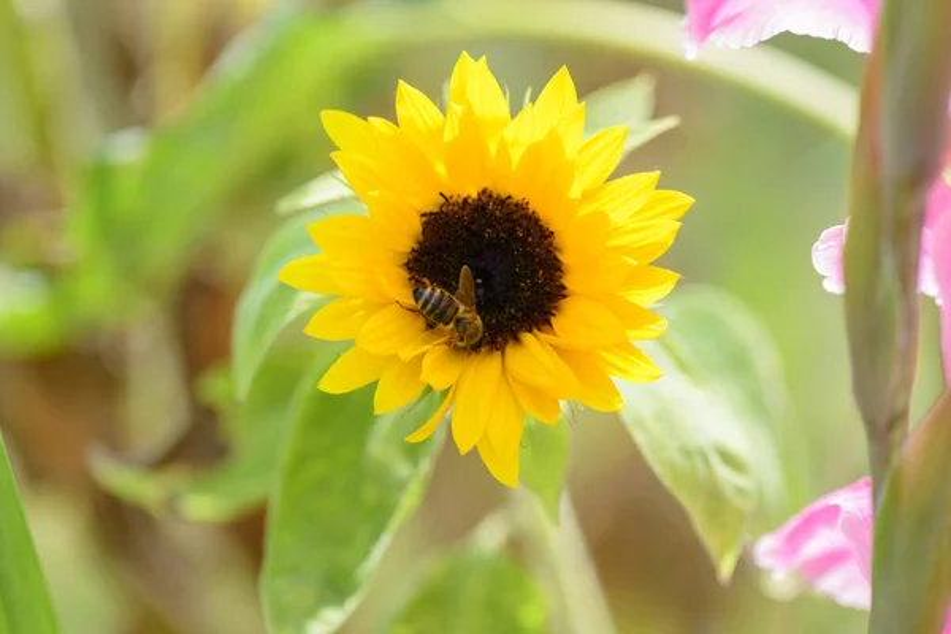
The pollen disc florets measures 1 inch across.
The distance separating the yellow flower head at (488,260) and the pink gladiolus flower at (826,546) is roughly 3 inches.
